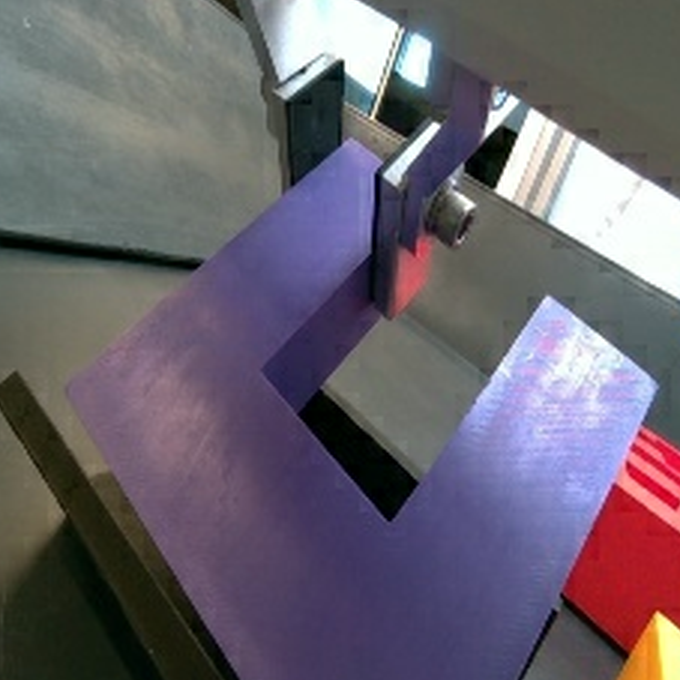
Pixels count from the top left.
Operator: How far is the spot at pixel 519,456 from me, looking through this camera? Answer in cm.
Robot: 14.8 centimetres
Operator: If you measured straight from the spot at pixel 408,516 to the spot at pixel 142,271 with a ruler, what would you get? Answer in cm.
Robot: 22.8 centimetres
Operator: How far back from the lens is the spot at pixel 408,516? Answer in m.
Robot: 0.139 metres
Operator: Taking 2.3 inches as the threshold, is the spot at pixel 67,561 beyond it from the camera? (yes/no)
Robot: yes
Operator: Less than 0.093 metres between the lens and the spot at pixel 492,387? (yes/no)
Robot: no
